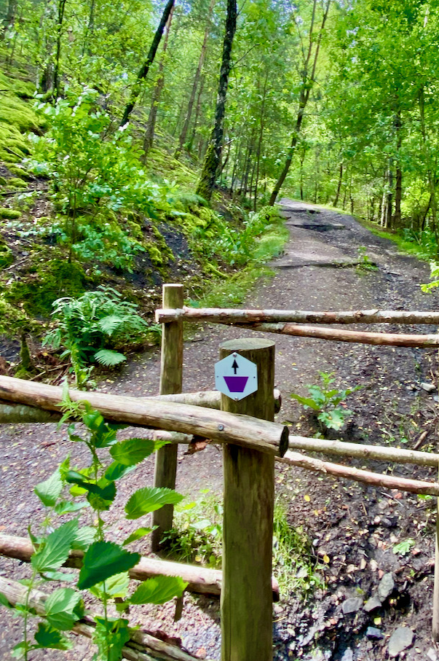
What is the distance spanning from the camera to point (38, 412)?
1.55 meters

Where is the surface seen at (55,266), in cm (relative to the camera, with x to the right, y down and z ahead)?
(-196, -74, 574)

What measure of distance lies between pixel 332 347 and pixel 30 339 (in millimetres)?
3554

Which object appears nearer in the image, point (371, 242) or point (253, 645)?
point (253, 645)

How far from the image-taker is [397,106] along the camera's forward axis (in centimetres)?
1102

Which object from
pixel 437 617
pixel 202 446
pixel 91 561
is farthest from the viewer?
pixel 437 617

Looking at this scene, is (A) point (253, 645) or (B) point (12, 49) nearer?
(A) point (253, 645)

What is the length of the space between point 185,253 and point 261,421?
23.3ft

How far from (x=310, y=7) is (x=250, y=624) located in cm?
2271

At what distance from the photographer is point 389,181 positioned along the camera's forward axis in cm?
1868

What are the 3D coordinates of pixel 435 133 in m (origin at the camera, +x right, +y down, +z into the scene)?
(4.92, -4.40, 10.72)

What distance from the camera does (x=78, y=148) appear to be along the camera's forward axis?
206 inches

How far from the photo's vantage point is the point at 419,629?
2466 mm

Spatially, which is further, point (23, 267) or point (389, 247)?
point (389, 247)

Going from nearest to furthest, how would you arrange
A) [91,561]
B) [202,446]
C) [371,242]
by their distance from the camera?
[91,561] → [202,446] → [371,242]

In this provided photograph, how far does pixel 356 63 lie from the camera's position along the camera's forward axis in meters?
11.2

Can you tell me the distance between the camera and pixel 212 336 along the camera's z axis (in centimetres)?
619

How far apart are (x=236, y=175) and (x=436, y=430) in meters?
22.0

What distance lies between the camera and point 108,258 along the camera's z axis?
596cm

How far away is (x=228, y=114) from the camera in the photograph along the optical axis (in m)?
10.7

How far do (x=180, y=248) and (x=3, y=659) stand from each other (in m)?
6.75

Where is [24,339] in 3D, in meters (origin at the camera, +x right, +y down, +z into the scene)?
(-1.82, 0.11, 4.40)

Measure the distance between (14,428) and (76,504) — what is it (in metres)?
3.29
